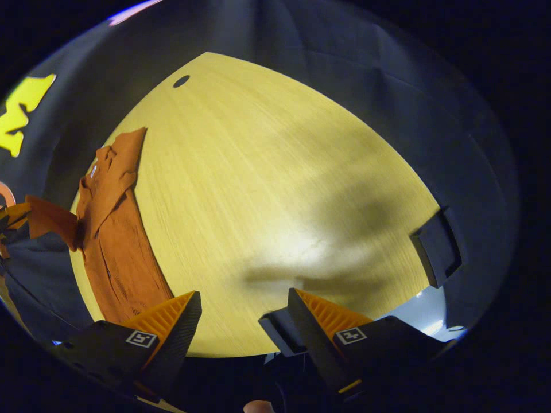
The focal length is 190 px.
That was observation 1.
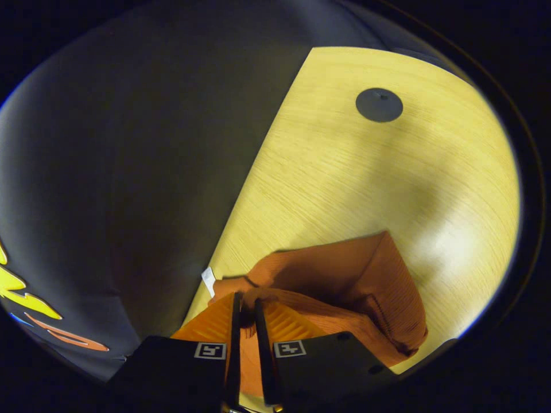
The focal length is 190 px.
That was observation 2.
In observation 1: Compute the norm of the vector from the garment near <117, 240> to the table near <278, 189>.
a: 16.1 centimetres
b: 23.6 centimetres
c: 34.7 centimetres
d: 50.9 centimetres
c: 34.7 centimetres
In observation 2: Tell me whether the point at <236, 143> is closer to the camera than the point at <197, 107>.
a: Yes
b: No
b: No
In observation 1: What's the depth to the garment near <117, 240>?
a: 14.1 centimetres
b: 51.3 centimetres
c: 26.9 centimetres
c: 26.9 centimetres
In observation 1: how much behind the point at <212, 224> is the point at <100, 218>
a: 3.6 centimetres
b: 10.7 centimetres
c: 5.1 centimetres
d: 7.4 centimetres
d: 7.4 centimetres
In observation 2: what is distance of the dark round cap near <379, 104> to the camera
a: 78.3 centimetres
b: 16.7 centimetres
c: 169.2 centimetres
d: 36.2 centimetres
b: 16.7 centimetres
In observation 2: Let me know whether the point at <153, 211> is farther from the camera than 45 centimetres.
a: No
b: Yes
a: No
